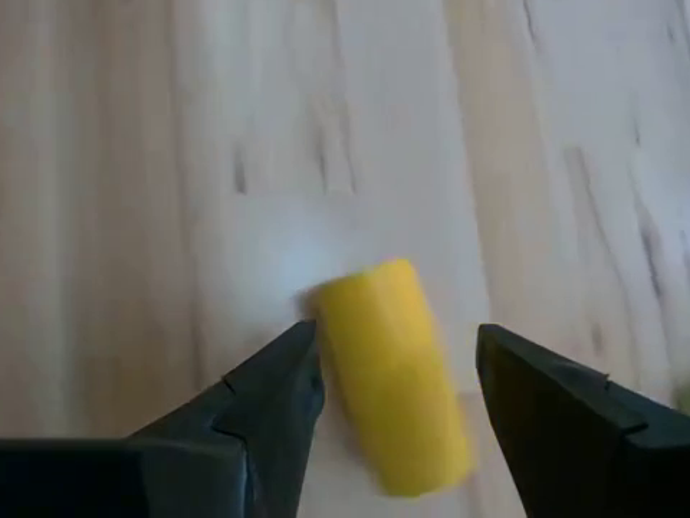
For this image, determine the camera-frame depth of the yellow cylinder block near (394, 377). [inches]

5.1

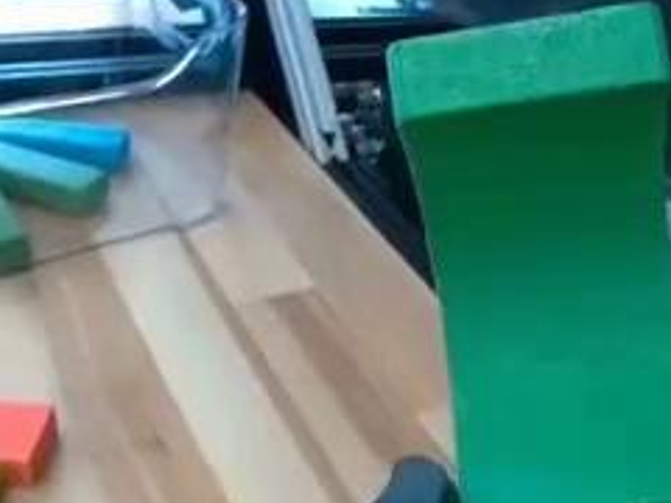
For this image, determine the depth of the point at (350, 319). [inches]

17.1

